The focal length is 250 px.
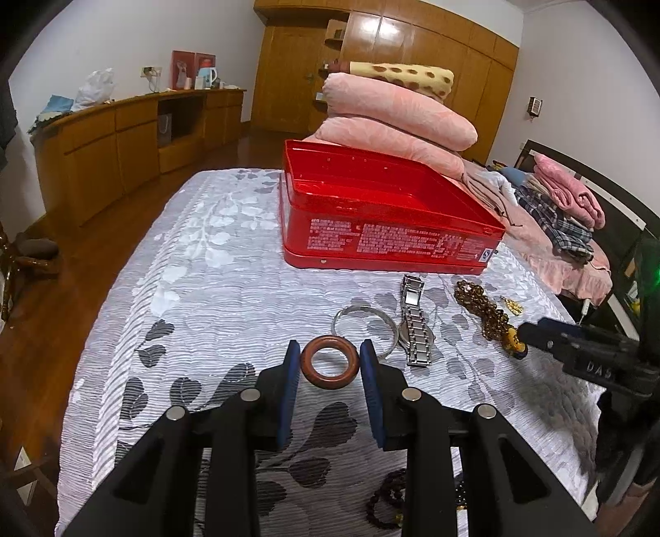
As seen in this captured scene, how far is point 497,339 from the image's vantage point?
0.650 feet

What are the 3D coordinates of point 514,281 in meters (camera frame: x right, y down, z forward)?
(0.259, 0.000, 0.289)

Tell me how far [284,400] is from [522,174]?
7.750 ft

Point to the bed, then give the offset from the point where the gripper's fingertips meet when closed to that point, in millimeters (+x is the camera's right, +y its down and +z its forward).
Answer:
(215, 289), offset (-88, -29, 50)

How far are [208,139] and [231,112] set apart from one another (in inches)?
18.25

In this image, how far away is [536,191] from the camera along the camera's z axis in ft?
2.99

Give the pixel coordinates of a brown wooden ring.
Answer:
(329, 367)

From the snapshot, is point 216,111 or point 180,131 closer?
point 180,131

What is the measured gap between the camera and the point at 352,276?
0.744 ft

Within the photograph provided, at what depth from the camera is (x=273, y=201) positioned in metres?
0.31

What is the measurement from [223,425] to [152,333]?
0.386 ft

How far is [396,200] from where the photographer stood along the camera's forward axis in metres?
0.40

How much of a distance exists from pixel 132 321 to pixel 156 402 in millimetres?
69

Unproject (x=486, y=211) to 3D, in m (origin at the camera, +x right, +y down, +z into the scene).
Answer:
(0.202, -0.090, 0.274)

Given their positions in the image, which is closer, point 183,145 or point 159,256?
point 159,256

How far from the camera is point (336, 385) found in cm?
11.5

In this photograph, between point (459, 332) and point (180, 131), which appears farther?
point (180, 131)

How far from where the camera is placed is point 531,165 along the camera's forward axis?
1.80m

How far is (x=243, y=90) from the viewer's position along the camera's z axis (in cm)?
204.3
